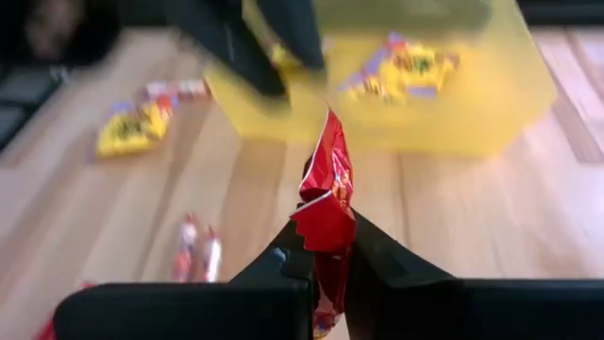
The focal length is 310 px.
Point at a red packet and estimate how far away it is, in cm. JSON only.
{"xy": [324, 217], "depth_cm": 8.2}
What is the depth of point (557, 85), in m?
0.303
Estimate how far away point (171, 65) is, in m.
0.371
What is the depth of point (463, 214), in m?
0.227
